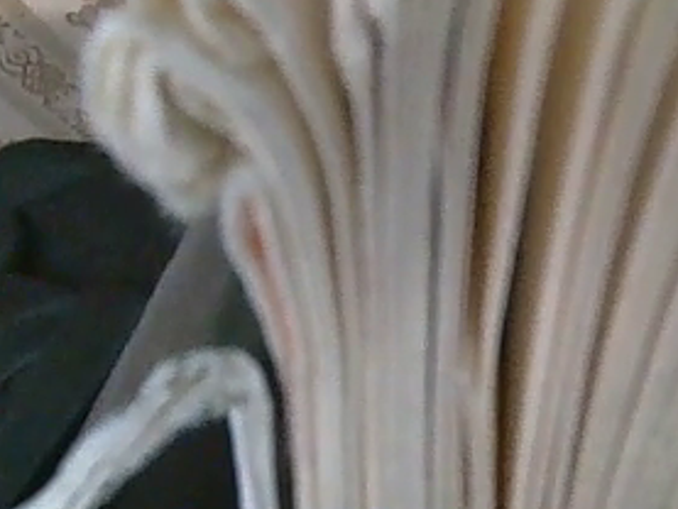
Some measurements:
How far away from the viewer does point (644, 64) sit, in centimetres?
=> 5.2 centimetres
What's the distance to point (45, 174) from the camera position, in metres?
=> 0.543 metres
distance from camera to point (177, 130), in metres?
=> 0.057 metres
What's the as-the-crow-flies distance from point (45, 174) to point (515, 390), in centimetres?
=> 52.0 centimetres
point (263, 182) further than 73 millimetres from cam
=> No
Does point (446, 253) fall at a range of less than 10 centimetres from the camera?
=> Yes
